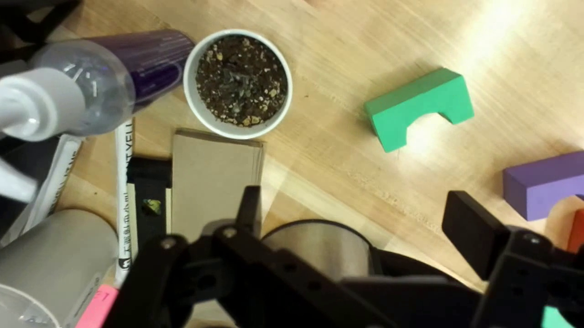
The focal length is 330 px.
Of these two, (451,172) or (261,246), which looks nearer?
(261,246)

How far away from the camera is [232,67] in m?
0.262

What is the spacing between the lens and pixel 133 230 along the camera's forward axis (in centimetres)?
35.1

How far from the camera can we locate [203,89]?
270mm

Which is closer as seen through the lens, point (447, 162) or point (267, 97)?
point (267, 97)

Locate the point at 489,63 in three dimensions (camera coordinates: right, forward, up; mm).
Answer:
(170, 289, 87)

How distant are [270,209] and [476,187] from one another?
21.0 cm

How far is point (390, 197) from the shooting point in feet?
1.124

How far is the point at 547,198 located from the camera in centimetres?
29.6

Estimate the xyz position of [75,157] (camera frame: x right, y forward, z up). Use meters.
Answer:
(-0.218, 0.337, 0.006)

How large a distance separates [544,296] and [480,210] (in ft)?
0.186

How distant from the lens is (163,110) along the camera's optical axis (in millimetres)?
312

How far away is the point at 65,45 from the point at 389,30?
0.232 m

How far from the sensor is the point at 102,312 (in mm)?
419

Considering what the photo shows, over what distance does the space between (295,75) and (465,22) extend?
14.7cm

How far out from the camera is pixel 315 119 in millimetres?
312

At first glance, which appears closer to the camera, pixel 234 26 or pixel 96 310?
pixel 234 26

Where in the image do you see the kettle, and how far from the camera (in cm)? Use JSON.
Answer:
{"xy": [325, 248], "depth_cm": 31.9}
